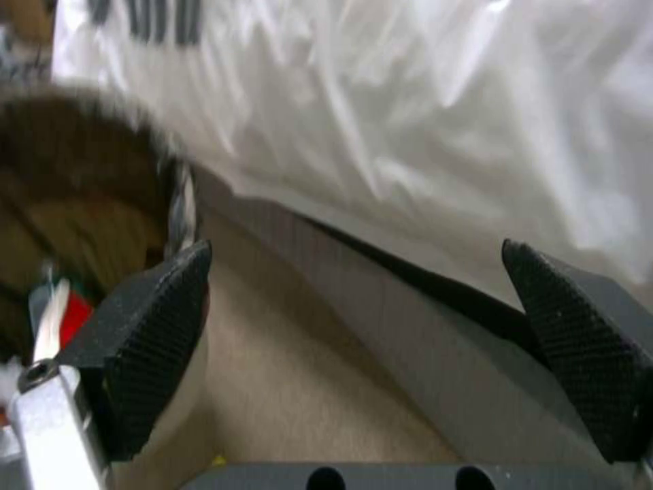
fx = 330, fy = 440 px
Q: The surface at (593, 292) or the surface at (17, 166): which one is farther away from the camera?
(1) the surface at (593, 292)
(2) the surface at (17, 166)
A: 2
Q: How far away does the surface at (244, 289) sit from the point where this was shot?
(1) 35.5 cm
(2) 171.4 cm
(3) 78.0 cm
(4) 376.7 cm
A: 3
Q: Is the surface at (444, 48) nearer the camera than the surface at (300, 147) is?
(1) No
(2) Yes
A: 2
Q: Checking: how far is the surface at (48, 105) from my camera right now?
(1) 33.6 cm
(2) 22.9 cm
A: 1
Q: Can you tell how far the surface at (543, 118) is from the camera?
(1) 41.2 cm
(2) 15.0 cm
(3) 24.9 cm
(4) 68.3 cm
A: 3
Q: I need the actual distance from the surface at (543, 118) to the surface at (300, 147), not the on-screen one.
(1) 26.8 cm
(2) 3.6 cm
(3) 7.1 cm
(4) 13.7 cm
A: 1
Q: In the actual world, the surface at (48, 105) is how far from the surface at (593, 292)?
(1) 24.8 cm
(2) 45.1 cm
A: 2
